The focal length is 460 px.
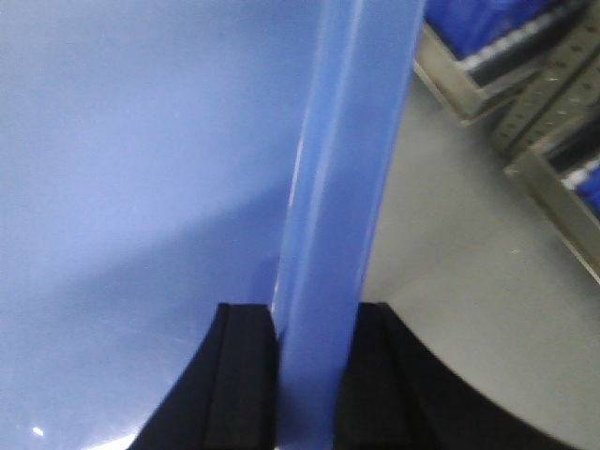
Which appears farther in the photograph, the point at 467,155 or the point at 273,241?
the point at 467,155

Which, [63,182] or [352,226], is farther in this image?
[63,182]

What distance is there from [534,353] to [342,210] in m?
1.071

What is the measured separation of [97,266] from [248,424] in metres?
0.118

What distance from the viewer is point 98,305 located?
0.558 ft

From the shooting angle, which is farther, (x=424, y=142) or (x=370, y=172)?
(x=424, y=142)

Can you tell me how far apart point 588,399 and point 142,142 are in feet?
3.704

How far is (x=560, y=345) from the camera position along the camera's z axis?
41.01 inches

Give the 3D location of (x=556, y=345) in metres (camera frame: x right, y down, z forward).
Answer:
(0.568, 0.302, 1.031)

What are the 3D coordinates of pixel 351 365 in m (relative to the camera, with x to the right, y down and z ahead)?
(0.010, 0.030, 0.090)

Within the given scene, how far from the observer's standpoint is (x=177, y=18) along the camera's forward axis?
7.39 inches

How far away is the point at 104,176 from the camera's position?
0.173 metres

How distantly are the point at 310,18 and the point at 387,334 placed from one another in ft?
0.444

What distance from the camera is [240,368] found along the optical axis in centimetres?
8.8

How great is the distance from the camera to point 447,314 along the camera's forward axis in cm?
93.5

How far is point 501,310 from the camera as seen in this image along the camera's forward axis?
102.2 cm

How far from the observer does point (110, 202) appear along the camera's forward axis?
173 millimetres

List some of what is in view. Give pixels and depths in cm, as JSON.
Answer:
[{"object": "blue tray", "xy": [142, 169], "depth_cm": 17.2}]
